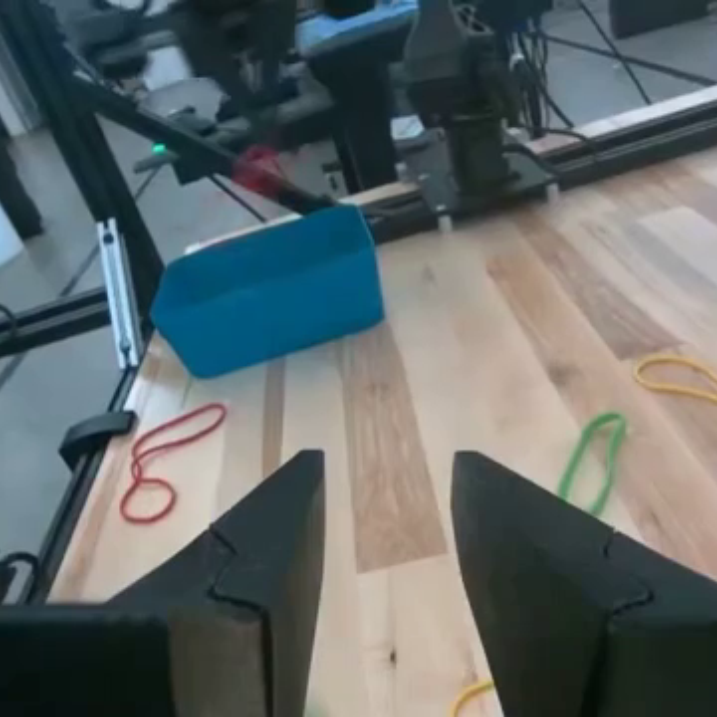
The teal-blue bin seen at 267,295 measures 7.0 inches across.
